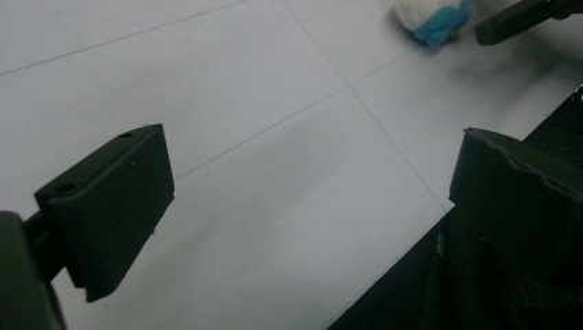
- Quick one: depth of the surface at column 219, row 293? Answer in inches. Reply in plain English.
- The distance from the camera to the surface at column 219, row 293 is 5.6 in.
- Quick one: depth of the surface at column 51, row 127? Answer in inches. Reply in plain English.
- The distance from the camera to the surface at column 51, row 127 is 5.8 in.
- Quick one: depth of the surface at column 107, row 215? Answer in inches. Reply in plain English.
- The distance from the camera to the surface at column 107, row 215 is 2.6 in.
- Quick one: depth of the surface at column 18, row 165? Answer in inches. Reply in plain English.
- The distance from the camera to the surface at column 18, row 165 is 5.4 in.
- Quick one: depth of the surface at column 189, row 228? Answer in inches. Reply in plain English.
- The distance from the camera to the surface at column 189, row 228 is 5.8 in.
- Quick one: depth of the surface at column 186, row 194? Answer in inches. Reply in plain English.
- The distance from the camera to the surface at column 186, row 194 is 6.0 in.
